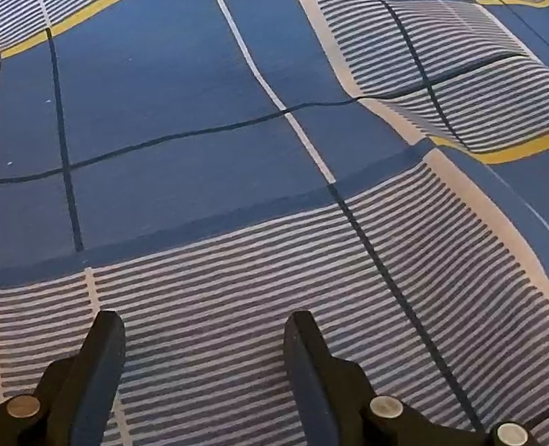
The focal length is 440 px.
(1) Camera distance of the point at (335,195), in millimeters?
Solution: 162
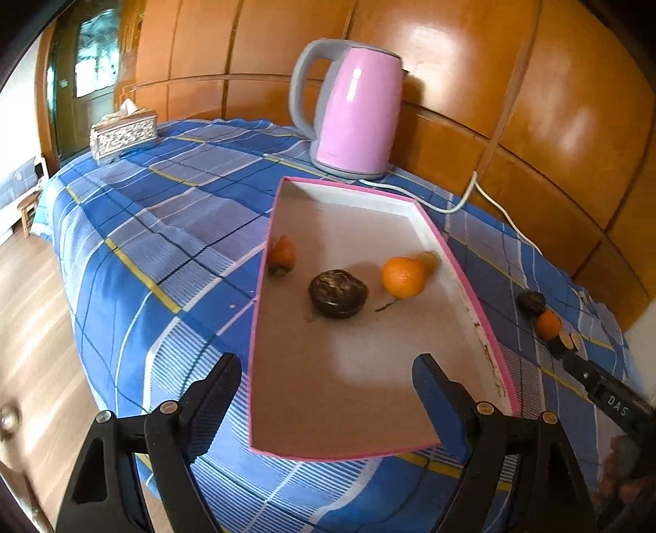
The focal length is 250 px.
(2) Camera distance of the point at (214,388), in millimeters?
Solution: 80
